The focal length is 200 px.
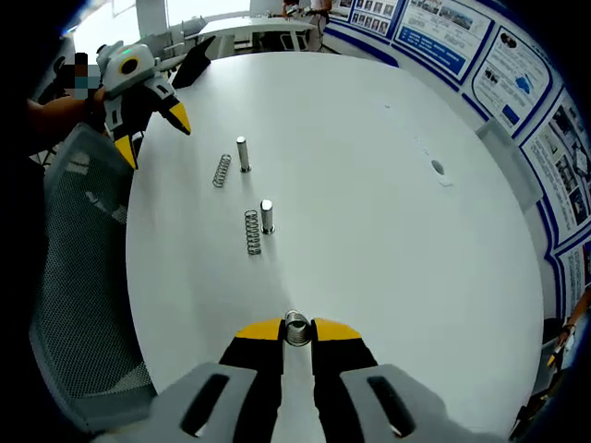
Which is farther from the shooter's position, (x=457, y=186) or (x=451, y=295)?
(x=457, y=186)

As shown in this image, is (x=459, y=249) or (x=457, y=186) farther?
(x=457, y=186)

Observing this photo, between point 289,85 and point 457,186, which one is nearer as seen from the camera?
point 457,186

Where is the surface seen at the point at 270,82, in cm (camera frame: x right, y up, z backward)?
(-7.2, 36.6, -38.6)

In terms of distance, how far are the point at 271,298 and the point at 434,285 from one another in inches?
9.08

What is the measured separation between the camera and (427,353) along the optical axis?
186mm

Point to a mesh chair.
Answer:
(84, 278)

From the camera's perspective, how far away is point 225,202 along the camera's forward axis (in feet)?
0.79

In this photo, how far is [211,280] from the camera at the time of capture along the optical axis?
0.20 m

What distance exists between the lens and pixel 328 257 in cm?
22.7

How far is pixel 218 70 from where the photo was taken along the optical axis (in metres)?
0.42

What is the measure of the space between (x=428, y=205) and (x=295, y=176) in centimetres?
23.3

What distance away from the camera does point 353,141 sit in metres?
0.32

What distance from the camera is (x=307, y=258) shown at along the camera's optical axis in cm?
22.4

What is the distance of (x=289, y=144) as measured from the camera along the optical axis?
0.29 metres

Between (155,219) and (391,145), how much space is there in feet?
1.41

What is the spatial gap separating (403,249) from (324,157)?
0.18 m

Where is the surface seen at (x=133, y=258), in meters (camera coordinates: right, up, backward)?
(-0.226, -0.042, -0.193)
